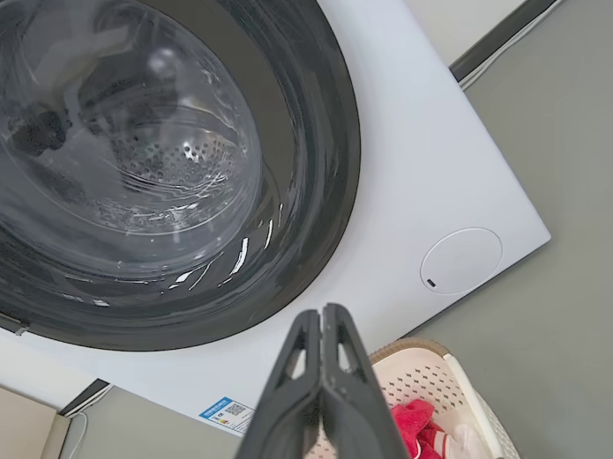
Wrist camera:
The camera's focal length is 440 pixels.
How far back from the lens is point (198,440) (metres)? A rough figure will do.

0.87 m

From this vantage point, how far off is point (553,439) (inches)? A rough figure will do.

17 in

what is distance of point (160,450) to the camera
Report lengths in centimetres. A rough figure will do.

94 cm

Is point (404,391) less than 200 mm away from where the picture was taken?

no

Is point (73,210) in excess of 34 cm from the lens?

yes

